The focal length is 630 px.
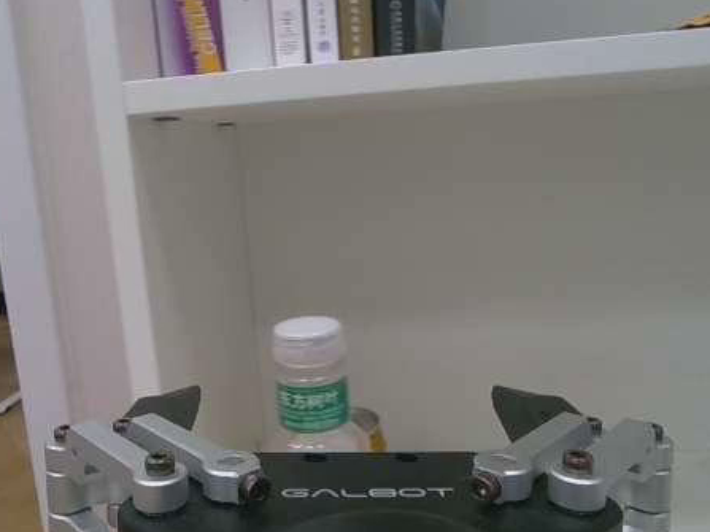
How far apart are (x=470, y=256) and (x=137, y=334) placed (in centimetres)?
32.2

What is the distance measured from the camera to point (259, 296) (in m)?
0.597

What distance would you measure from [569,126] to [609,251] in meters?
0.117

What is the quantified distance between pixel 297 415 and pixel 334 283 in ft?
0.833

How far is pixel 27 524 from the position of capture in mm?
1818

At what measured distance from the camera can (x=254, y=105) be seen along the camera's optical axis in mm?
341

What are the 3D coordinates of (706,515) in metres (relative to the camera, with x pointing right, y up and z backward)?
(0.272, -0.194, -0.502)

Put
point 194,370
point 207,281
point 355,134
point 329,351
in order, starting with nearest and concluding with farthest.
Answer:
point 329,351 → point 194,370 → point 207,281 → point 355,134

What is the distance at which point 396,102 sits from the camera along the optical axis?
39.7cm

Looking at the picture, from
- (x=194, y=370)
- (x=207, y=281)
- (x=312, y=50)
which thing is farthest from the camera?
(x=207, y=281)

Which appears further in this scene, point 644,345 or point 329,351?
point 644,345

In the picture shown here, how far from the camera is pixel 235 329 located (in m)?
0.539

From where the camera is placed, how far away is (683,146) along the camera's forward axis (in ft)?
1.785

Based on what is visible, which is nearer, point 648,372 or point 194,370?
point 194,370

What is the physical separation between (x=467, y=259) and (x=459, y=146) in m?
0.102

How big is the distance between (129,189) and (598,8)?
415mm

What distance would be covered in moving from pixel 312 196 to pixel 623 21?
0.301 metres

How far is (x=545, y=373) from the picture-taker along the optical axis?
594 millimetres

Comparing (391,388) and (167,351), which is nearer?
(167,351)

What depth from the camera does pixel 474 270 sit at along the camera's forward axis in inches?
22.78

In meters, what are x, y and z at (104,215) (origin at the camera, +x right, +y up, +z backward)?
(-0.245, 0.050, -0.595)

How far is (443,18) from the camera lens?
1.764ft

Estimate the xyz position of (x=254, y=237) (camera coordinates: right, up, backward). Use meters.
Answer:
(-0.095, 0.027, -0.586)
